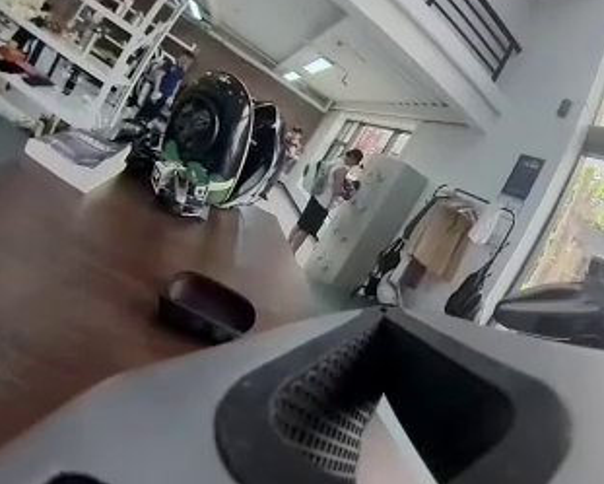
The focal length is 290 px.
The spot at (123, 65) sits 216.6 cm from the camera.
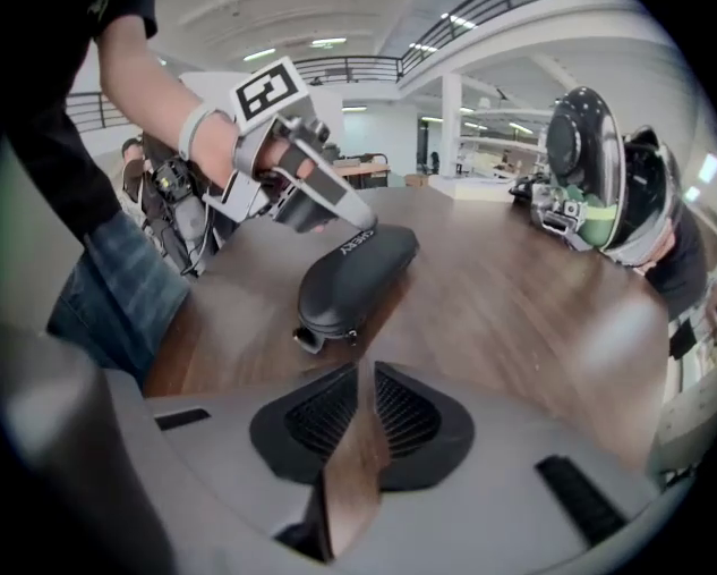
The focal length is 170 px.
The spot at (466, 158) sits 229.4 cm from the camera.
